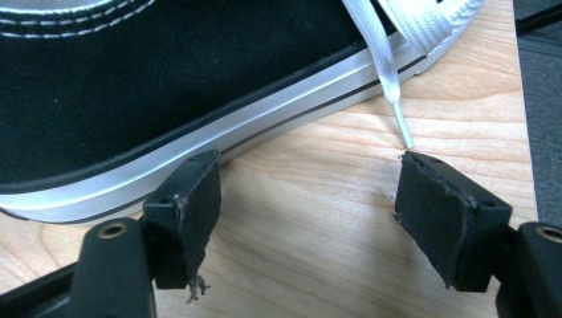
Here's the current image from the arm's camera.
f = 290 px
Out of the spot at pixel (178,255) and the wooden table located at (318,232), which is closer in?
the spot at pixel (178,255)
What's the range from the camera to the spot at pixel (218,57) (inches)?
3.3 in
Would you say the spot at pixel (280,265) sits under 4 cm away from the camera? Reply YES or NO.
NO
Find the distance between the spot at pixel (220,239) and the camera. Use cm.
10.2 cm
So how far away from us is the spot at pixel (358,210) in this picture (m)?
0.106 m
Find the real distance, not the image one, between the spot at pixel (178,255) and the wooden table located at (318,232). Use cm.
5.3 cm
